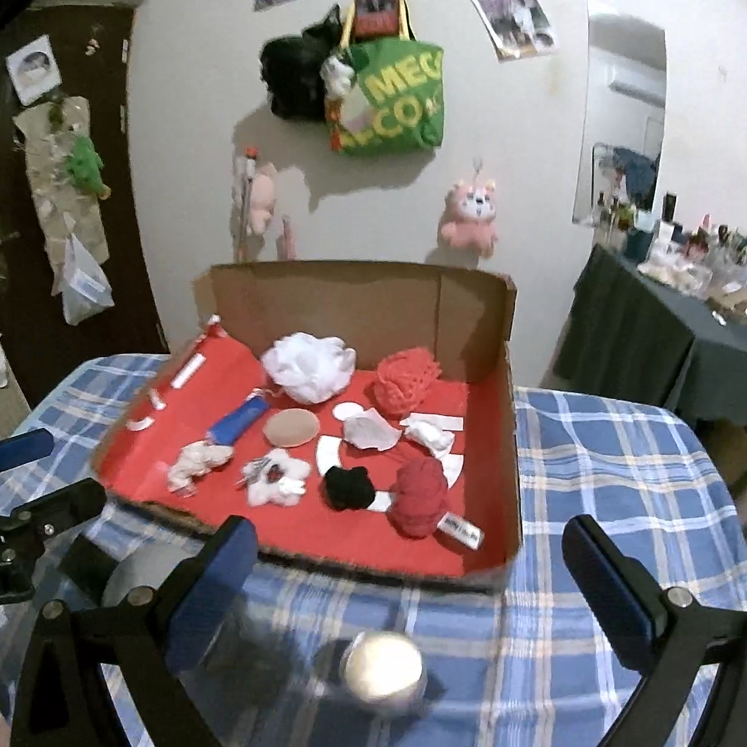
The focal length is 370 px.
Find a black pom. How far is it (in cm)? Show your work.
Location: (345, 488)
Endpoints: (325, 488), (374, 486)
Size in the image = sqrt((374 - 325)^2 + (488 - 486)^2) = 49 px
Actual size: about 3.9 cm
Depth = focal length * actual size / size in the image = 370 * 3.9 / 49 = 29.4 cm
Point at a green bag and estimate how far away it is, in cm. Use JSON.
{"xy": [392, 111], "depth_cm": 76.4}
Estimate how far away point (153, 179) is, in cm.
102.7
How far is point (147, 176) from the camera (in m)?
1.014
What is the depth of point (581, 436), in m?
0.366
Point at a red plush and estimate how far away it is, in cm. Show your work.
Location: (419, 490)
Endpoints: (392, 492), (448, 502)
Size in the image = sqrt((448 - 392)^2 + (502 - 492)^2) = 57 px
Actual size: about 4.5 cm
Depth = focal length * actual size / size in the image = 370 * 4.5 / 57 = 29.2 cm
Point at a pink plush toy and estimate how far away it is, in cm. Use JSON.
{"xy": [469, 201], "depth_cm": 97.4}
